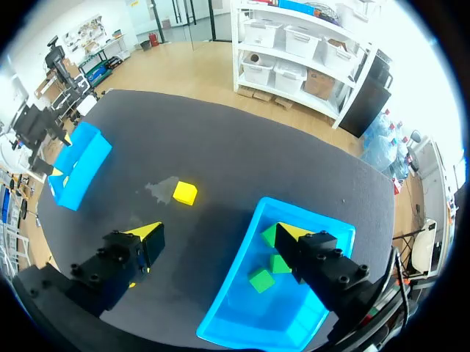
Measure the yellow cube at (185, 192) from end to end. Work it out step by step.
Real size ≈ 3.7 cm
Edges: (175, 189), (195, 196)
Apparent size = sqrt((195 - 175)^2 + (196 - 189)^2) = 21 px
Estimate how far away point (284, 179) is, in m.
0.284
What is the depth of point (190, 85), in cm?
159.1
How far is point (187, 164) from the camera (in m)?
0.309
